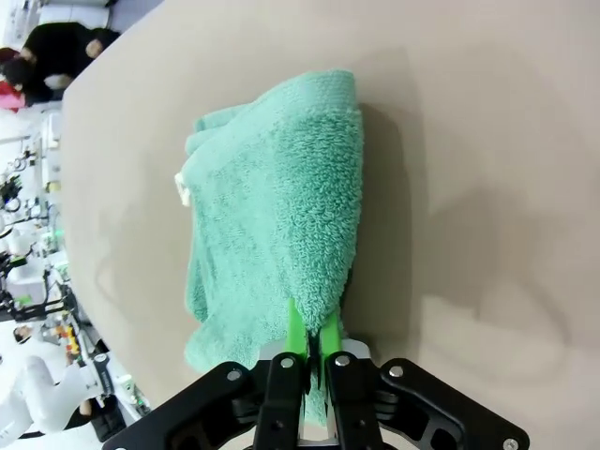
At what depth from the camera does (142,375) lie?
490 mm

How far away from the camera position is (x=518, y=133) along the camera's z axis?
12.4 centimetres

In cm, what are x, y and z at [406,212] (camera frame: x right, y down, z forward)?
(5.4, -0.9, 16.8)

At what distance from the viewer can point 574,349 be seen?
115 mm

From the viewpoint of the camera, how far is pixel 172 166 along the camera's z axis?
0.313m

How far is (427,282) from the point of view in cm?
16.4

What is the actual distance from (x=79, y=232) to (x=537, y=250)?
820mm

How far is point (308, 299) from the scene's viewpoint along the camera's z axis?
126 mm

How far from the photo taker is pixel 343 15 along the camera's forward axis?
0.560 ft

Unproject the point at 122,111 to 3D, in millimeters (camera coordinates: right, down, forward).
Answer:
(-245, -163, 401)

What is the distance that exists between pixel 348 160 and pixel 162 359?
0.401m

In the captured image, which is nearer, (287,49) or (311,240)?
(311,240)

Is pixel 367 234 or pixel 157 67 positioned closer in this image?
pixel 367 234

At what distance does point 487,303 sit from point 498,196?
2.00 inches

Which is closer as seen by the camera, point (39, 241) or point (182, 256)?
point (182, 256)

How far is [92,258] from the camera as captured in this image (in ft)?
1.978

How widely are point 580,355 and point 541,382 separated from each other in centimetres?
2.4
